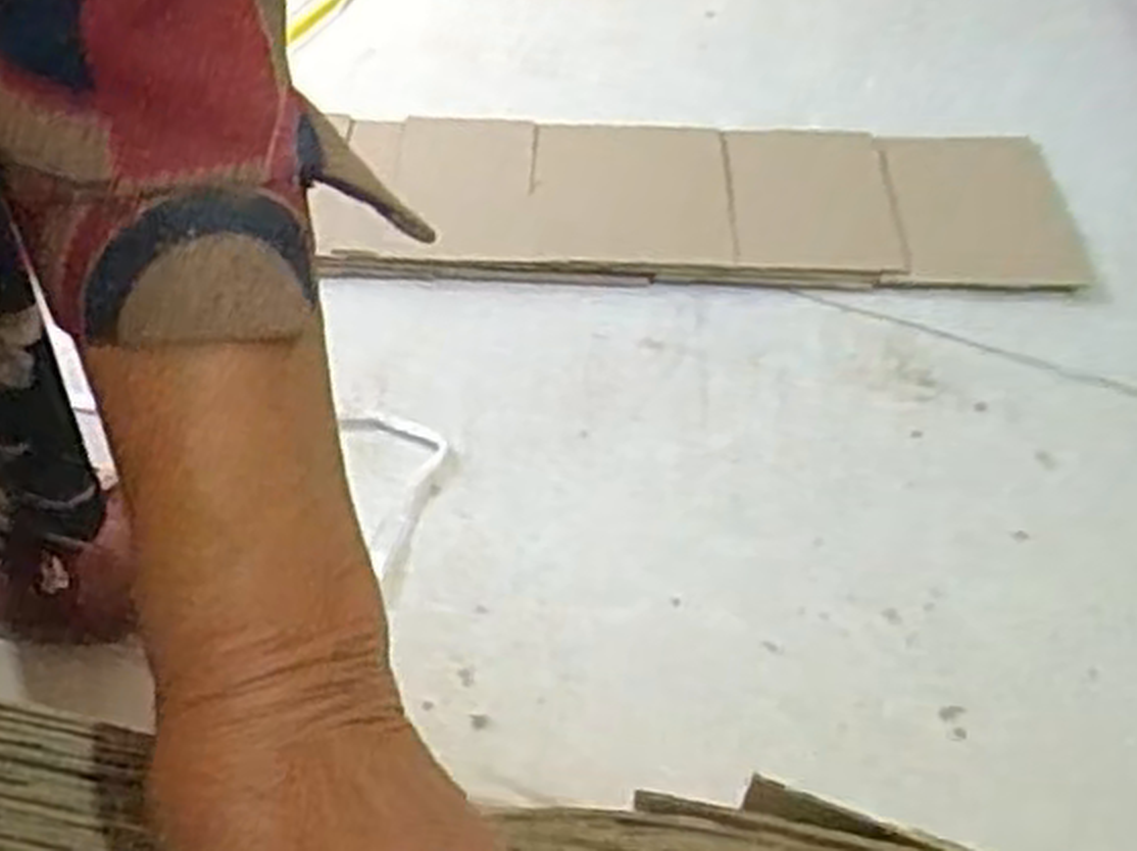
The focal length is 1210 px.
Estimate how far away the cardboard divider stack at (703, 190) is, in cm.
68.7
